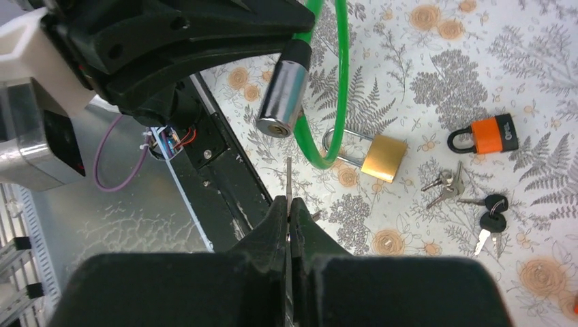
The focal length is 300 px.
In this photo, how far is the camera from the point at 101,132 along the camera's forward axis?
59.6cm

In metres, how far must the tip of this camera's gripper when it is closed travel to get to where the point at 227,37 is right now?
0.105

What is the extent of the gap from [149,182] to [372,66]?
43.0 cm

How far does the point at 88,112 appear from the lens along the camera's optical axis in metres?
0.616

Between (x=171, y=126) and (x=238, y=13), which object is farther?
(x=171, y=126)

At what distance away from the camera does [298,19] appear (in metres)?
0.171

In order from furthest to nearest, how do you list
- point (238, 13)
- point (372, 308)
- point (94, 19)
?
point (238, 13) > point (94, 19) > point (372, 308)

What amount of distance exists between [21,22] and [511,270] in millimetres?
474

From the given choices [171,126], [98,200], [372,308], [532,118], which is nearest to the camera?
[372,308]

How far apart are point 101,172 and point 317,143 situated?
44.0cm

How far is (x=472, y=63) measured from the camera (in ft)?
1.285

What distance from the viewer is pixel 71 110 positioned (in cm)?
16.3

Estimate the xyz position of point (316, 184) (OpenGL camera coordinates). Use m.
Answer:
(0.037, -0.027, -0.437)

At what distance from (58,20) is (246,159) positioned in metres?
0.366

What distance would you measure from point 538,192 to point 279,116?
0.363m

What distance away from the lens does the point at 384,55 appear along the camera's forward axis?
1.415ft

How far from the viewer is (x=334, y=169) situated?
1.417ft

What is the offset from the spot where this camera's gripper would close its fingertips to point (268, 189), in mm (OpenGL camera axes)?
(-35, -17, -311)

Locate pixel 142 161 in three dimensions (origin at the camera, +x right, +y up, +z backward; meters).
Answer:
(-0.275, 0.011, -0.542)

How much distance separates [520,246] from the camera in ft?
1.138

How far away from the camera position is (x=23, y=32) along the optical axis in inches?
4.87

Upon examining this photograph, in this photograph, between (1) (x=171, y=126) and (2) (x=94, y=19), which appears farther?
(1) (x=171, y=126)

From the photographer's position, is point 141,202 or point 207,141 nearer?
point 207,141

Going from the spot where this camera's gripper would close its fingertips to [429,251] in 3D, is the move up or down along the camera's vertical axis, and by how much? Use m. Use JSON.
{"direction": "down", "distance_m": 0.090}

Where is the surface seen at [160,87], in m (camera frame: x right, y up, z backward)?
(-0.078, 0.047, -0.175)

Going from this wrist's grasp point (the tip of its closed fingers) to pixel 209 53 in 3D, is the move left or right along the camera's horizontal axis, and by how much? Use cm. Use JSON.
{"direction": "left", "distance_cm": 4.8}

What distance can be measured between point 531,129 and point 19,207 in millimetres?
952
